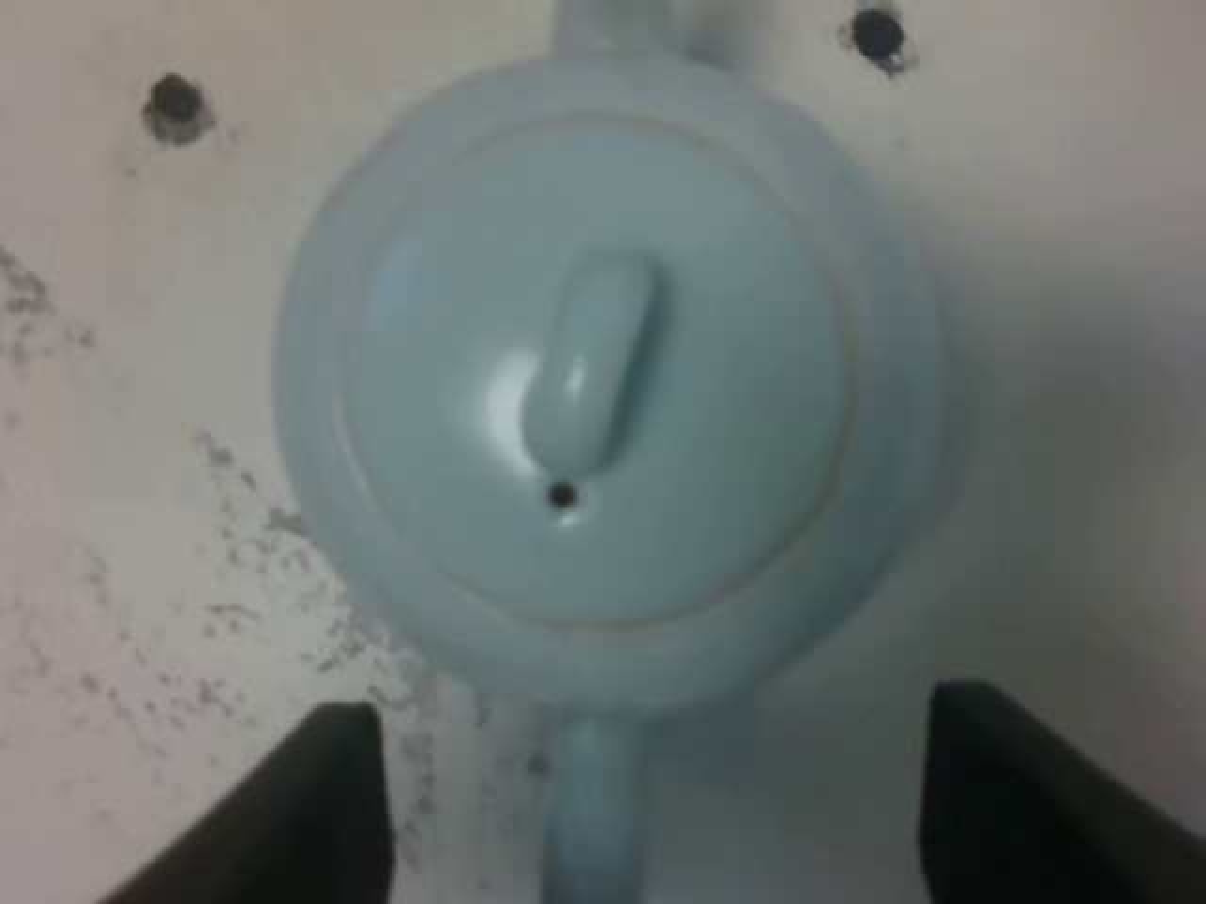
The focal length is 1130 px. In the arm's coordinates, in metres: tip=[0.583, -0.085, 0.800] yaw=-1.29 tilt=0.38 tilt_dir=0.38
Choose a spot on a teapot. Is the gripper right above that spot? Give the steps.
Teapot: pixel (600, 368)
Spot straight below the gripper: (645, 751)
Error right in the image ≈ -0.003 m
Error up in the image ≈ 0.038 m
Image right, in the arm's axes = (cos(yaw), sin(yaw)) = (cos(-1.29), sin(-1.29)) = (0.277, -0.961)
Image up, in the arm's axes = (-sin(yaw), cos(yaw)) = (0.961, 0.277)
Move = error right · image right + error up · image up = -0.003 · (0.277, -0.961) + 0.038 · (0.961, 0.277) = (0.036, 0.013) m
New position = tip + move = (0.583, -0.085) + (0.036, 0.013) = (0.619, -0.072) m
Distance to move = √(0.036² + 0.013²) = 0.038 m
Lined up (within 0.02 m)? 0.038 ≥ 0.02, so no
